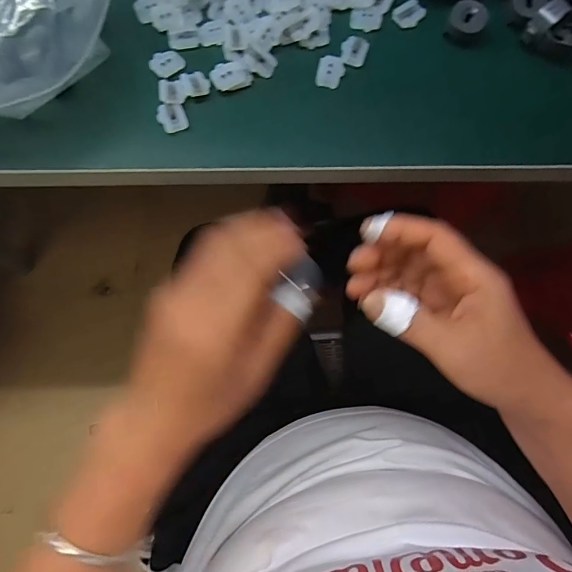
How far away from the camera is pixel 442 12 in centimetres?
28.0

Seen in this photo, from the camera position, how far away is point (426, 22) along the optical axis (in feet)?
0.928

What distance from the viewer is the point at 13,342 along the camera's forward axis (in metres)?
1.040

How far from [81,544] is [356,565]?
158 mm

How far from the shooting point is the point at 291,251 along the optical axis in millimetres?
225

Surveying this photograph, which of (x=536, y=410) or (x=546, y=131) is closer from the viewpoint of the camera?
(x=536, y=410)

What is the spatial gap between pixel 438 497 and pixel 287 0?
37.6cm

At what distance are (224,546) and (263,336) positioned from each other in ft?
0.695

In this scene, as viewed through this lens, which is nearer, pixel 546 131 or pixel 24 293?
pixel 546 131

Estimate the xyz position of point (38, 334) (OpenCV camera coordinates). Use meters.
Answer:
(-0.698, 0.137, 1.095)

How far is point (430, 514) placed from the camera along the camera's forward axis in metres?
0.279

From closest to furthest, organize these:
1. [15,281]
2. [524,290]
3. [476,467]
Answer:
[476,467]
[524,290]
[15,281]

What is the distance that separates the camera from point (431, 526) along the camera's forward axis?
27.1 cm

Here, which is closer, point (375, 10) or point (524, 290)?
point (375, 10)

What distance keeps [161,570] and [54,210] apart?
0.956 metres

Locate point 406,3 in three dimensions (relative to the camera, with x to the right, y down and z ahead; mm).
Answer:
(88, -207, 285)

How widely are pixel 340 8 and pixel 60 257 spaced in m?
1.060

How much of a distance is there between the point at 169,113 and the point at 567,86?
0.937 ft

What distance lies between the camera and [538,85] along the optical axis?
0.287 meters

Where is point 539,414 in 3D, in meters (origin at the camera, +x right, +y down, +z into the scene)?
(0.153, 0.078, 0.234)

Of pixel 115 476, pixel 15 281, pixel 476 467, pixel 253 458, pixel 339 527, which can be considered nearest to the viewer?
pixel 115 476

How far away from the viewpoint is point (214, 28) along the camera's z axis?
10.92 inches

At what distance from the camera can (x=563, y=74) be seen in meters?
0.279
